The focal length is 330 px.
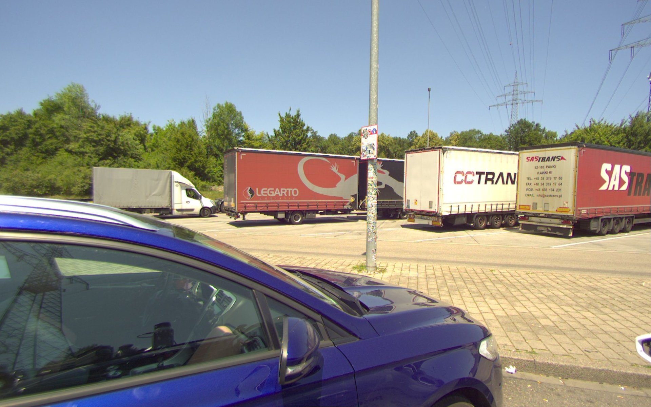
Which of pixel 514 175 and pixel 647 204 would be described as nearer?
pixel 514 175

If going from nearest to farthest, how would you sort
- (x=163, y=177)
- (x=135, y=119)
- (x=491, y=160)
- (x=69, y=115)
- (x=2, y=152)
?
(x=491, y=160) < (x=163, y=177) < (x=2, y=152) < (x=69, y=115) < (x=135, y=119)

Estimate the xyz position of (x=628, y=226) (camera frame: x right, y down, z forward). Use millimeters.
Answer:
(16639, 1095, 18460)

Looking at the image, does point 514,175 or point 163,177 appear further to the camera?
point 163,177

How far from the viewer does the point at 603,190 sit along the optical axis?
51.0 feet

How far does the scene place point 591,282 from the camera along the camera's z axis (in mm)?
5748

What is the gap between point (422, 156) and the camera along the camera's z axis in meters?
16.7

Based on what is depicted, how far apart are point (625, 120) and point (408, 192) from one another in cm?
3595

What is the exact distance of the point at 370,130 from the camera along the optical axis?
21.1ft

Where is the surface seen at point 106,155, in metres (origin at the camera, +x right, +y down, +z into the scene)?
(-24.04, -5.28, 36.19)

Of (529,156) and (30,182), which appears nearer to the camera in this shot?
(529,156)

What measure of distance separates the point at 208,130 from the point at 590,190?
140ft

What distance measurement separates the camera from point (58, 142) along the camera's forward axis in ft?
139

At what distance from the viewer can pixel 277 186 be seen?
18462mm

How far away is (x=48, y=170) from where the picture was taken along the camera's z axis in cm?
3366

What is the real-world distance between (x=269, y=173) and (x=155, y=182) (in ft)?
28.9

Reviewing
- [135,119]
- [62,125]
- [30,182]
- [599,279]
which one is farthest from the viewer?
[135,119]

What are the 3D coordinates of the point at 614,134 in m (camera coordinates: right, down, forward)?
(30.70, -7.41, 35.79)

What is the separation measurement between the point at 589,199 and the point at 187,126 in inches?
1662

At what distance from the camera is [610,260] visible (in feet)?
28.9

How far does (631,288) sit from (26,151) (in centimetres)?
4876

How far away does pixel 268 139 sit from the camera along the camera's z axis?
45.8 meters

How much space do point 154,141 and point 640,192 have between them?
156 feet
